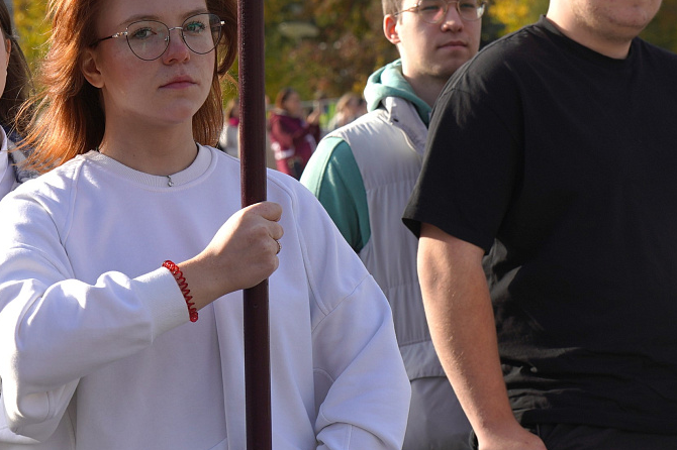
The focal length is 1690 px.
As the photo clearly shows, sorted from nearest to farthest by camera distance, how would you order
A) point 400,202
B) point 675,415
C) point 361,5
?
1. point 675,415
2. point 400,202
3. point 361,5

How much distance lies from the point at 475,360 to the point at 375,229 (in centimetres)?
107

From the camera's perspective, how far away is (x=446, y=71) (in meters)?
5.19

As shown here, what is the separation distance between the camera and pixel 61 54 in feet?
10.0

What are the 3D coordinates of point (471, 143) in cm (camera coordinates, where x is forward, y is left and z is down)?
(400, -31, -19)

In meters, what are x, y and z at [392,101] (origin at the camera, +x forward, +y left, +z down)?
(5.15, -0.16, -0.38)

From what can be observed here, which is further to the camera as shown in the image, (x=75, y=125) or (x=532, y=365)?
(x=532, y=365)

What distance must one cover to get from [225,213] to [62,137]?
0.38 meters

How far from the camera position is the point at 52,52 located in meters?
3.09

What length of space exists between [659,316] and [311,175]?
1.42m

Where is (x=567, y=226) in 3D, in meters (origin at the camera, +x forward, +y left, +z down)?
(3.99, -0.53, 0.00)

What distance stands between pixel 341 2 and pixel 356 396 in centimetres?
4027

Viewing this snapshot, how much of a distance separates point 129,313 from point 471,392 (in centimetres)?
149

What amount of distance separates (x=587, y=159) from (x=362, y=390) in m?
1.25

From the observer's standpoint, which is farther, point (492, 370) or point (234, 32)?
point (492, 370)

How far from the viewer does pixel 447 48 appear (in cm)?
519

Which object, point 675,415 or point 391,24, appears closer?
point 675,415

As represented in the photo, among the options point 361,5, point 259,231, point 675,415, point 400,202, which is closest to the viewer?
point 259,231

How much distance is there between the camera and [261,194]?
9.41 feet

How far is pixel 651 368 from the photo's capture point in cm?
396

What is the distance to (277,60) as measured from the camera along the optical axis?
139 feet

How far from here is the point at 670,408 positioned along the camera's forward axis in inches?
155

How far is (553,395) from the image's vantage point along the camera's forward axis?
3.94 m
